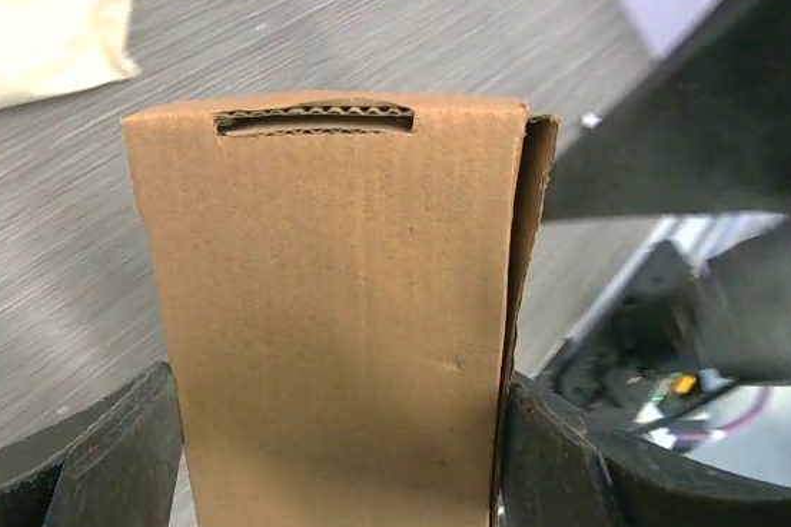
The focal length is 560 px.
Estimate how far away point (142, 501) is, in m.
0.114
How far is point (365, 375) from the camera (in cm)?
12.7
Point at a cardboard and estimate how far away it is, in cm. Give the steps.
Location: (342, 238)
Opposite edges: (161, 320), (511, 362)
Size in the image = sqrt((511 - 161)**2 + (362 - 320)**2) = 353 px
True size ~ 7.9 cm
Distance = focal length * true size / size in the image = 560 * 7.9 / 353 = 12.5 cm
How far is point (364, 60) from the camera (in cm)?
37.5
